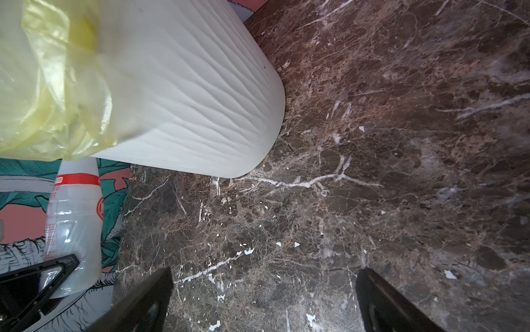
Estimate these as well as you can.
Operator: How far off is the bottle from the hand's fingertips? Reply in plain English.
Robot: Close to 29.3 centimeters.
